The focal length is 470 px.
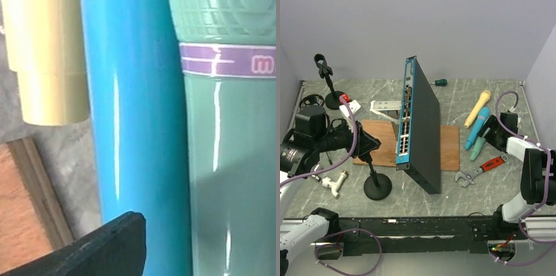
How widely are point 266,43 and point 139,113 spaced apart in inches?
2.00

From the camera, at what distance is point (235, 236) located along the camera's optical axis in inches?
5.76

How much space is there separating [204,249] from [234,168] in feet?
0.103

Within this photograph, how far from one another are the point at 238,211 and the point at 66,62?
0.086 m

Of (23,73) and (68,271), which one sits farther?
(23,73)

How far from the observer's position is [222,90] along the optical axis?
0.135 metres

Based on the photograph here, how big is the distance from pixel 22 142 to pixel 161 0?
0.110 metres

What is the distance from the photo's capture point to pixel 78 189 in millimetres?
228

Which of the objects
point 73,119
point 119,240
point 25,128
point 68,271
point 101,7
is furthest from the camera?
point 25,128

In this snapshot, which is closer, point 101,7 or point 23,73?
point 101,7

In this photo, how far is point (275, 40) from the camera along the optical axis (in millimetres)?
127

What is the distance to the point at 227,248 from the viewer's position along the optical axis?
0.148 meters

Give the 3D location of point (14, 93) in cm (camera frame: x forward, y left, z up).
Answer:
(24.4, 5.4, 2.0)

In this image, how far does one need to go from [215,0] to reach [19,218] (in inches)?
5.88

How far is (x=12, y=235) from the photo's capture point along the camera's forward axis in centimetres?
24.0

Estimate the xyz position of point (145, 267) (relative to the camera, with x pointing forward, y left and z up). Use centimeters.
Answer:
(17.3, -0.3, -4.7)

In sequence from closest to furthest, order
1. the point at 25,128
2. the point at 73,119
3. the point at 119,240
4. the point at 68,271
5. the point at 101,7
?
the point at 68,271, the point at 119,240, the point at 101,7, the point at 73,119, the point at 25,128

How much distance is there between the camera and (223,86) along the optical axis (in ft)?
0.440

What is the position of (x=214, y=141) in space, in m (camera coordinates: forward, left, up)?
(0.141, -0.023, -0.001)

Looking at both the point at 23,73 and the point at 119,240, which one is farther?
the point at 23,73

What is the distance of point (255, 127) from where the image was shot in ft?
0.445

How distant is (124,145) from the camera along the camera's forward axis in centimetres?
16.4

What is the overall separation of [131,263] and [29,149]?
0.111 m
